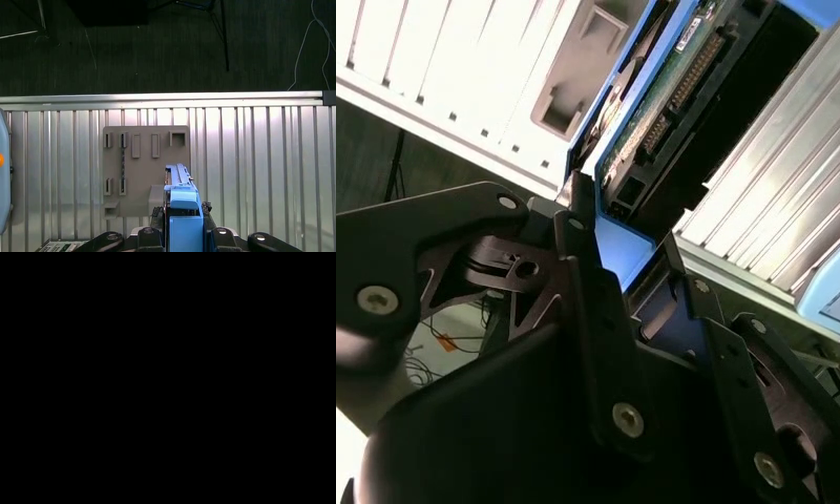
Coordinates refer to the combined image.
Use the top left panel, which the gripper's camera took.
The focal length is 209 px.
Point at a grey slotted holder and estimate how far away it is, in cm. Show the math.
Pixel: (141, 174)
Endpoints: (145, 126), (146, 216)
Size in pixels = √((146 - 145)² + (216 - 126)²) = 90 px
Real size ≈ 21.3 cm
Depth = focal length · real size / size in pixels = 209 · 21.3 / 90 = 49.5 cm
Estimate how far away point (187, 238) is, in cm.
12.6
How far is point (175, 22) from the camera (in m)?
1.295
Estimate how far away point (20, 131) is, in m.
0.498
